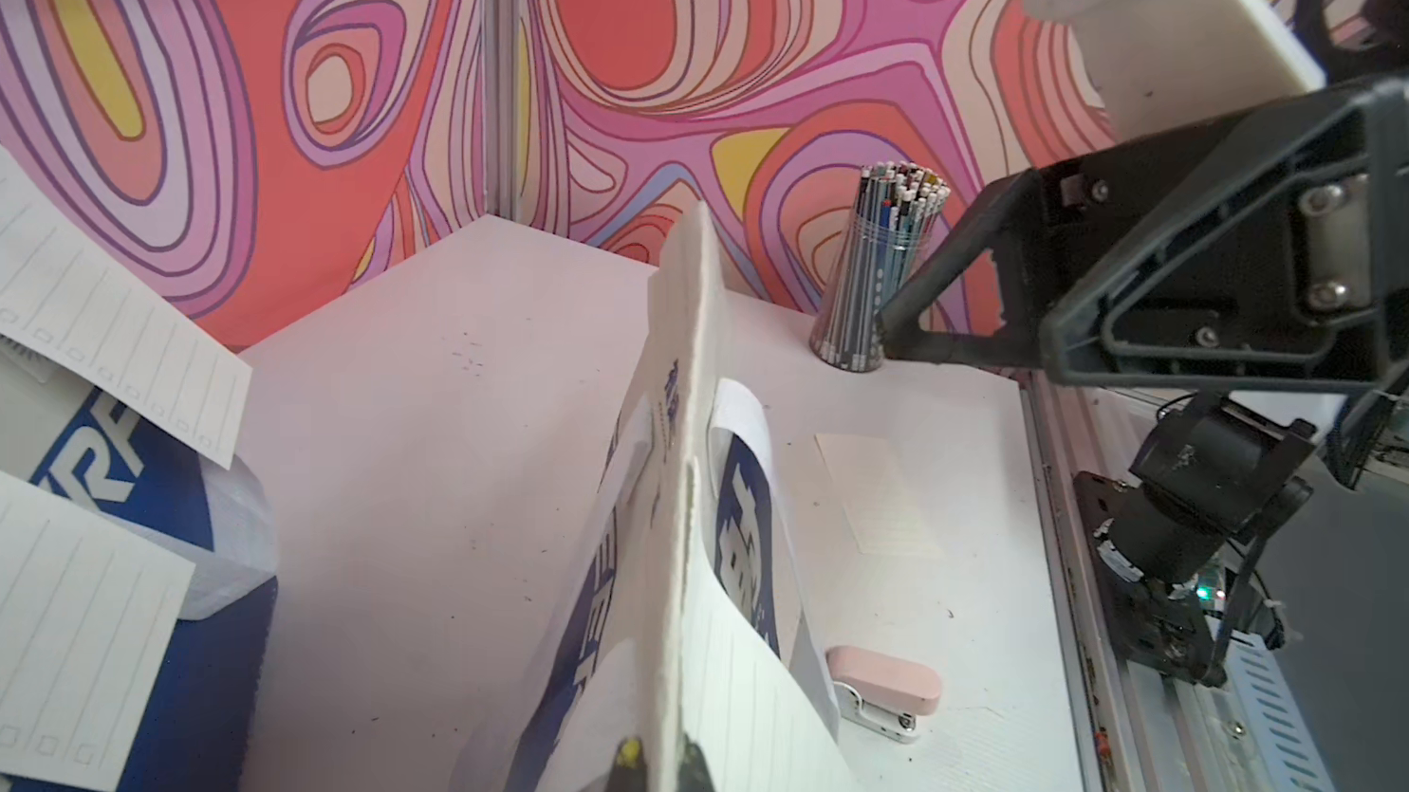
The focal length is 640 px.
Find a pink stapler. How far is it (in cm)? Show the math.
Location: (887, 690)
Edges: (869, 727), (888, 656)
Span in the image = √((888 − 869)² + (727 − 656)²) = 73 px
Real span ≈ 4.2 cm
Depth = focal length × real span ÷ span in the image = 640 × 4.2 ÷ 73 = 36.8 cm
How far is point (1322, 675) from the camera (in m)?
0.460
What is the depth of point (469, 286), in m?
0.726
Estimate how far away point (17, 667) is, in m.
0.172
